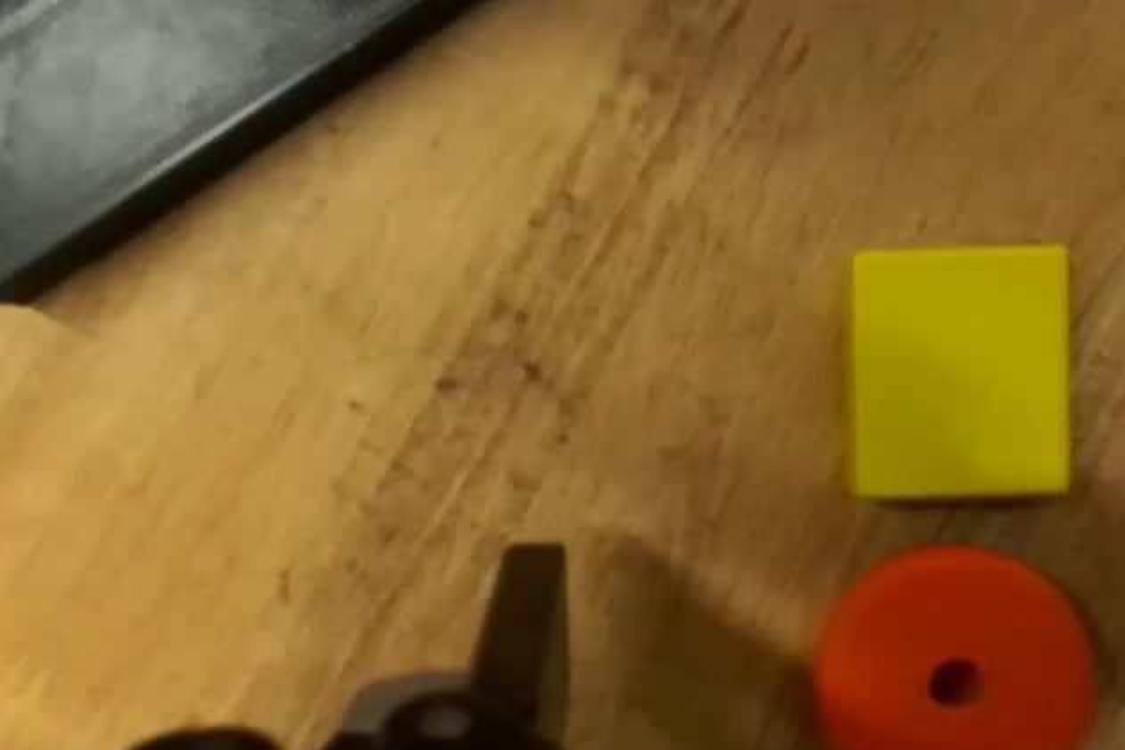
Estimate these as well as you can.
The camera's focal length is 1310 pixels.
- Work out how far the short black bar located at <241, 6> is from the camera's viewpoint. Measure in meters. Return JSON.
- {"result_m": 0.16}
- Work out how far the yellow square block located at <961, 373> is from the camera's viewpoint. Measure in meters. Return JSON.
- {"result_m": 0.17}
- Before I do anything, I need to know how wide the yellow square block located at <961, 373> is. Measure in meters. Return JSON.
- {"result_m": 0.03}
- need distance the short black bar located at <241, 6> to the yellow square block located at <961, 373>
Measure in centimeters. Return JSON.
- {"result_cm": 10}
